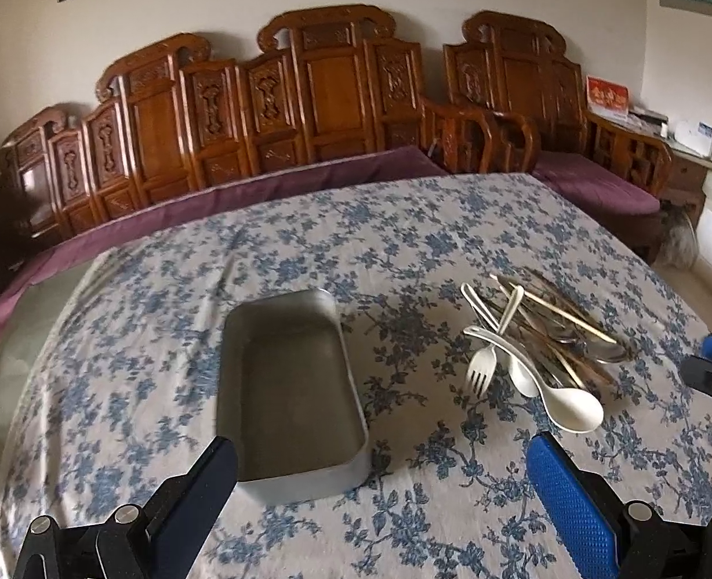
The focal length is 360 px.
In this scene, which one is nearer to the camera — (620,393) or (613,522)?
(613,522)

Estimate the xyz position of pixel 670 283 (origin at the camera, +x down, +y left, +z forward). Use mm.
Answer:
(-86, -1419, 1158)

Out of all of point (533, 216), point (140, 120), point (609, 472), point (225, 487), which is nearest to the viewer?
point (225, 487)

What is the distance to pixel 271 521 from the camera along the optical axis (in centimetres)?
23.9

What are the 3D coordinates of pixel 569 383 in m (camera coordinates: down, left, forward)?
(0.092, -0.221, 0.312)

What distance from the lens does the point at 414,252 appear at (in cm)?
52.9

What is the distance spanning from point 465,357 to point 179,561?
0.338 meters

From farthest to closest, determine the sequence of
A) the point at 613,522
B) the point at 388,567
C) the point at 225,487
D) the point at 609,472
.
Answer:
the point at 609,472
the point at 388,567
the point at 225,487
the point at 613,522

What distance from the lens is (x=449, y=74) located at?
1.228 m

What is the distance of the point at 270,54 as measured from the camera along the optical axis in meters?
1.126

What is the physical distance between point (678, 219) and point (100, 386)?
2.104 meters

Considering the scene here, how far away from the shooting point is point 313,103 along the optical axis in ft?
4.014

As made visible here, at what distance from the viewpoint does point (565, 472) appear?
0.077 meters

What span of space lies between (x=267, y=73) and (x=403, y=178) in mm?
694

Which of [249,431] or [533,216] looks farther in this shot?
[533,216]

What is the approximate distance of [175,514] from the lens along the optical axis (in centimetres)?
6.7

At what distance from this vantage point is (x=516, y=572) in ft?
0.596

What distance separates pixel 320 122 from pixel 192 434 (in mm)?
1225

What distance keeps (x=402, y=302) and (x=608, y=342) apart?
0.263m

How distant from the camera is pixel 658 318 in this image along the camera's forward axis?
369 mm

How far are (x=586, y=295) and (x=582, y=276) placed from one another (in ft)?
0.155

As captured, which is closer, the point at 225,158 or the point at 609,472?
the point at 609,472

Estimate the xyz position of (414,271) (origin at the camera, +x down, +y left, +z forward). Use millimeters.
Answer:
(-25, -80, 488)
